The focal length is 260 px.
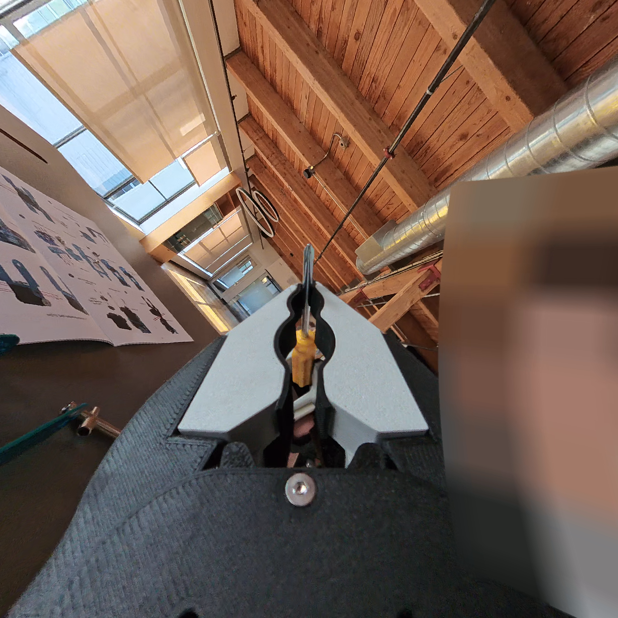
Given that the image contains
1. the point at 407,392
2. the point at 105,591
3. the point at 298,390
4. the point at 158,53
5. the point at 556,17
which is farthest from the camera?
the point at 158,53

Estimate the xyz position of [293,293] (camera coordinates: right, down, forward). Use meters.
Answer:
(-0.007, -0.007, 0.121)

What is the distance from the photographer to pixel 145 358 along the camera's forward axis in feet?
0.945

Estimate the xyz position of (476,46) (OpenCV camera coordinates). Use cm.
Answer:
(93.7, -147.3, 145.3)

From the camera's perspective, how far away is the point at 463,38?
4.223ft

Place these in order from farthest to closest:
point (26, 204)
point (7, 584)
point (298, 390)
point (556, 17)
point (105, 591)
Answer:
point (556, 17)
point (26, 204)
point (298, 390)
point (7, 584)
point (105, 591)

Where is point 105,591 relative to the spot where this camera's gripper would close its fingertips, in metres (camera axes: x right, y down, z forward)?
(-0.030, 0.057, -0.114)

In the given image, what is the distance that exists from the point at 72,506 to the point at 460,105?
2833 millimetres

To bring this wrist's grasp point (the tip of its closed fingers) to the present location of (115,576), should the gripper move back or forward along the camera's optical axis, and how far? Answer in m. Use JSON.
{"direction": "back", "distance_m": 0.112}

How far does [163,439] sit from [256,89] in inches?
194.34

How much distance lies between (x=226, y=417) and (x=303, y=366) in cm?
15.5

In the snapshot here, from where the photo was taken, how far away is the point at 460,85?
1.914 m

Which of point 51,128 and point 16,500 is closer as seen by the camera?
point 16,500

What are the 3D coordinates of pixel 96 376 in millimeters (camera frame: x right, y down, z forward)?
(-170, 54, 208)

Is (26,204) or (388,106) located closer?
(26,204)

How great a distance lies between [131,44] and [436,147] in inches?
140.09

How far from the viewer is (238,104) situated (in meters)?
4.540

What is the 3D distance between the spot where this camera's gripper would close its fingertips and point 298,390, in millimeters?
146

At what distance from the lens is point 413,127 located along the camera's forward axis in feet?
8.028

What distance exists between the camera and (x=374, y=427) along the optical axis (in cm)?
6.5

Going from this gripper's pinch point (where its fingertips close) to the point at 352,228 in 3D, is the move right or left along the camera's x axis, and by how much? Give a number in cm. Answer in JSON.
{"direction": "right", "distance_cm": 81.0}

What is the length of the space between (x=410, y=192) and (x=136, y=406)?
3009mm

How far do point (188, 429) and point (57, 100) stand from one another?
490.4cm

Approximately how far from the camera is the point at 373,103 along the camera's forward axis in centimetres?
262.2

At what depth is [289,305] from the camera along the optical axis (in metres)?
0.113

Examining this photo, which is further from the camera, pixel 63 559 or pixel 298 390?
pixel 298 390

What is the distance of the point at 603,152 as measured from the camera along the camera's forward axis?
1.065 meters
